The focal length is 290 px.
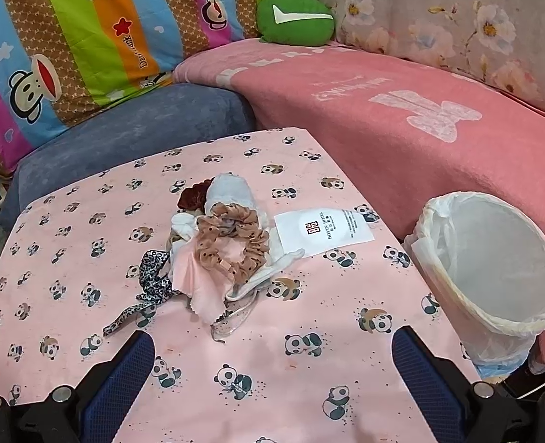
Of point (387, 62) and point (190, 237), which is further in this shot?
point (387, 62)

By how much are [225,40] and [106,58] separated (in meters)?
0.51

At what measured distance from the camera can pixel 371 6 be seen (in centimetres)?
88.6

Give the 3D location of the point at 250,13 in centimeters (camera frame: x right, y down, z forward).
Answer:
(-9.6, -92.9, 105.4)

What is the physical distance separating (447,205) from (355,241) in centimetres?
15.8

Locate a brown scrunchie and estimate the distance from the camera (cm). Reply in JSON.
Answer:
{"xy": [233, 245], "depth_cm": 28.0}

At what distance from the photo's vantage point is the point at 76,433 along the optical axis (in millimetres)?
47

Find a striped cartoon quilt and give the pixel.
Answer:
(54, 32)

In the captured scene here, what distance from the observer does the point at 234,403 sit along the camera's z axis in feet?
0.70

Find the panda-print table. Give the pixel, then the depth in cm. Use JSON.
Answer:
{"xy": [247, 419], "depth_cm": 20.2}

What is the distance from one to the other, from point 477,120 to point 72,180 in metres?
0.94

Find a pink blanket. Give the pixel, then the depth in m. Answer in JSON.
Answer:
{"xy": [432, 140], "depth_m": 0.448}

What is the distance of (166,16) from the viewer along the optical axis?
80.4 cm

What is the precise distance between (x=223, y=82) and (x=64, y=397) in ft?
3.00

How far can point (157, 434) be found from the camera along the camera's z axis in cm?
19.0

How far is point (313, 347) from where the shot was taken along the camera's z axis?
24.9 centimetres

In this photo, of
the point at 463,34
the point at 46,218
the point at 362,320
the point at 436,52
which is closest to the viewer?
the point at 362,320

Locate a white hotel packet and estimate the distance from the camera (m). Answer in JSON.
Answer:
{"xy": [322, 230], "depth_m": 0.339}

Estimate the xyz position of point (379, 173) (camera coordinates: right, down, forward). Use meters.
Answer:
(0.212, -0.098, 0.546)

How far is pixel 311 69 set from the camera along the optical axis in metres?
0.77

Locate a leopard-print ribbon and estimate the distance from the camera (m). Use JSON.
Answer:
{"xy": [153, 284], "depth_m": 0.291}

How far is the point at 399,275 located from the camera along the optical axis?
297 millimetres

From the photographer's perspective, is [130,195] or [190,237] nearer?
[190,237]
